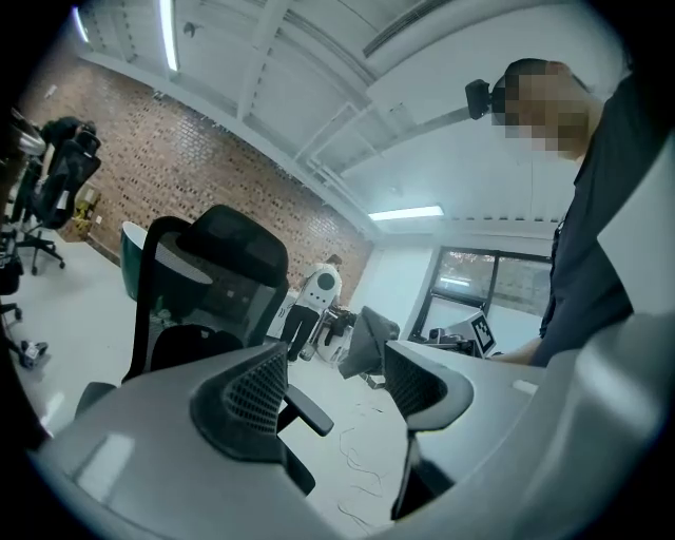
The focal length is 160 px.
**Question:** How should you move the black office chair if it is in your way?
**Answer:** Roll it gently by its backrest.

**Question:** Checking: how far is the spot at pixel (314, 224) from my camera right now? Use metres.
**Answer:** 2.79m.

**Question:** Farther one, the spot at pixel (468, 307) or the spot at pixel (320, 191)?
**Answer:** The spot at pixel (320, 191).

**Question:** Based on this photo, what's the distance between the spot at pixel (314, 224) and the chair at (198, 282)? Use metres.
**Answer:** 2.54m.

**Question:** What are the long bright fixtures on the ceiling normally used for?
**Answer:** Lighting the room.

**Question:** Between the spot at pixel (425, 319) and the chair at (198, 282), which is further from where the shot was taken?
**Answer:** The spot at pixel (425, 319).

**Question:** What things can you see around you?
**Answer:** I can see office chairs, people, a brick wall, ceiling lights, a window, cables on the floor and my gripper's jaws.

